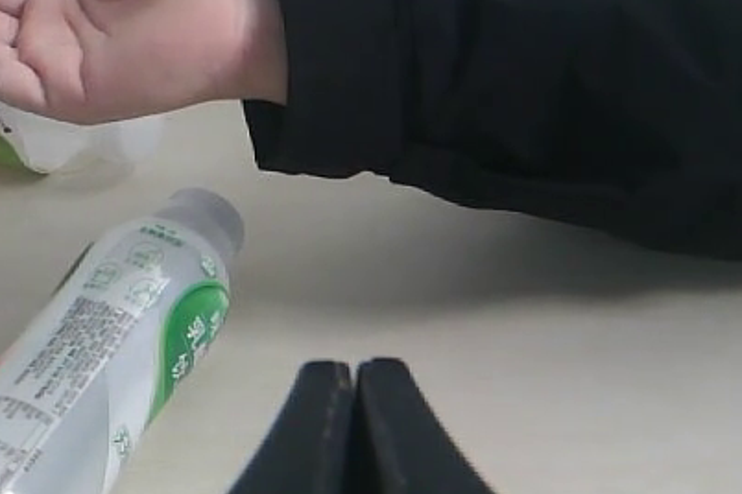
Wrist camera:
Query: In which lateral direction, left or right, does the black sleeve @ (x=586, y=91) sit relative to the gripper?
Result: right
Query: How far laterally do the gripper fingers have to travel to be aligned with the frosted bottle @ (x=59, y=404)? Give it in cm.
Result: 8.6 left
